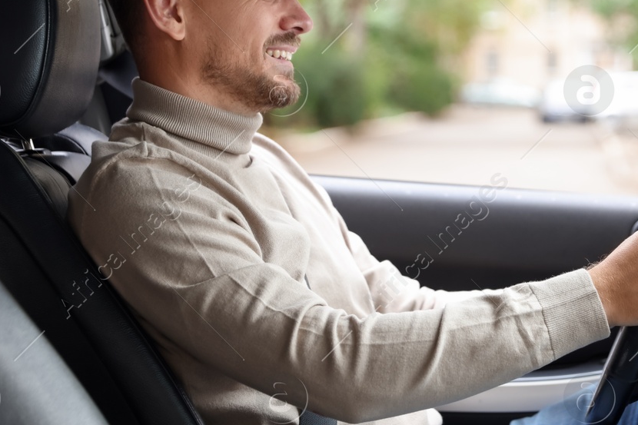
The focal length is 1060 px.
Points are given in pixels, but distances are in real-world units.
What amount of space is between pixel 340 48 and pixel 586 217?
12566 mm

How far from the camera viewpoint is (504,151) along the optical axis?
15259mm

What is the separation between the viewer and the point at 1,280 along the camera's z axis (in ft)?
4.55

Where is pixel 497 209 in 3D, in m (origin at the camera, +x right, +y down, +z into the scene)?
(0.39, -0.01, 2.31)

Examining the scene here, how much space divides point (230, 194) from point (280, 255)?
0.37ft

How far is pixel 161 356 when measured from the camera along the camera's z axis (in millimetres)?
1416

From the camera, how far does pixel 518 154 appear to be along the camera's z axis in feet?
48.2

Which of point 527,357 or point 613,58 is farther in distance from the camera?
point 613,58

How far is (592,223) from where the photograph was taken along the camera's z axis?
2236 mm

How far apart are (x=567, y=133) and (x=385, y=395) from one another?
58.5 feet

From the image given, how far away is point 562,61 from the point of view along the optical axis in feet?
97.1

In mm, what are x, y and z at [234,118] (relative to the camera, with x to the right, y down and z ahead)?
(-125, -141, 1622)

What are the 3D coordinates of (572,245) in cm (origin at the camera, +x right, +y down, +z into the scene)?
(55, 7, 225)

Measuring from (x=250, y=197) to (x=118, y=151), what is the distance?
0.19 m

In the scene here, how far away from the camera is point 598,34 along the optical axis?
19.6 meters

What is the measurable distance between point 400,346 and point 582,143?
50.1 ft

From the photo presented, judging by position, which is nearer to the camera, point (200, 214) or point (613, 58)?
point (200, 214)

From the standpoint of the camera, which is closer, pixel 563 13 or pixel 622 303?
pixel 622 303

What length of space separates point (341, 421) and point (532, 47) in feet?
106

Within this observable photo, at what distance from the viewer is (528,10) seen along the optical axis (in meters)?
24.1

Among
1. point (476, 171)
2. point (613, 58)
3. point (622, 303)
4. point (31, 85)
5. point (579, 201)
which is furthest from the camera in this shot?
point (613, 58)

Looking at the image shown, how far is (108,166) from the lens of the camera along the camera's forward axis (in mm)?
1479

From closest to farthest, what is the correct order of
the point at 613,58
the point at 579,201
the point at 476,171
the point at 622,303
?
the point at 622,303 → the point at 579,201 → the point at 476,171 → the point at 613,58
